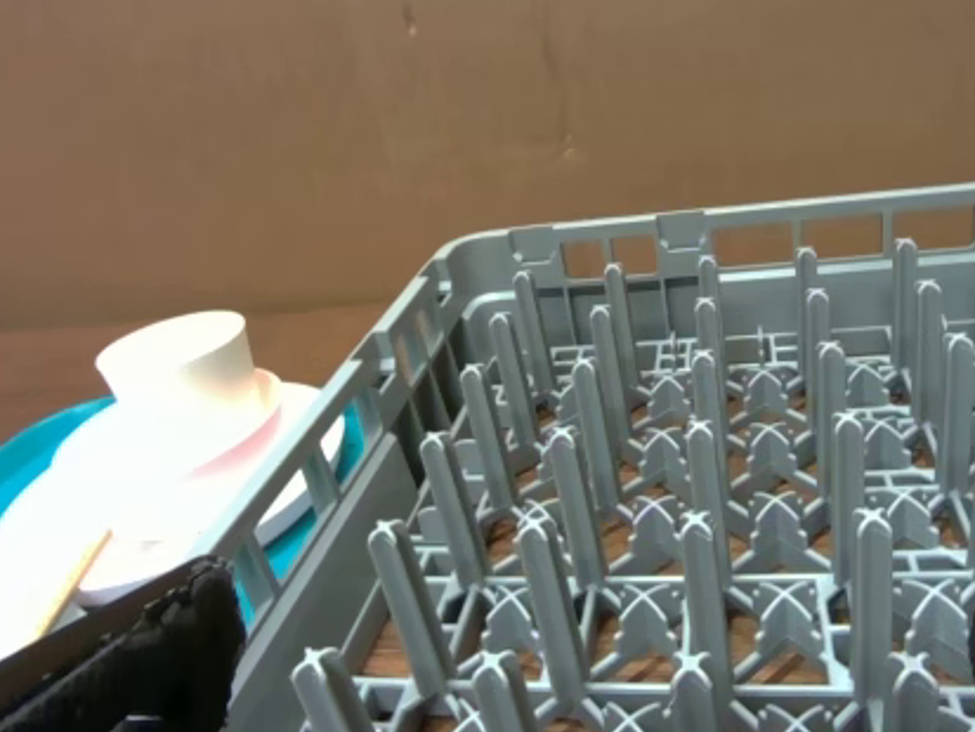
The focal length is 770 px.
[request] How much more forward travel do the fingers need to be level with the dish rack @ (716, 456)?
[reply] 21 centimetres
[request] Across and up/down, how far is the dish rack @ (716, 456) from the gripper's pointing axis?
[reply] 5 centimetres to the right, 12 centimetres down
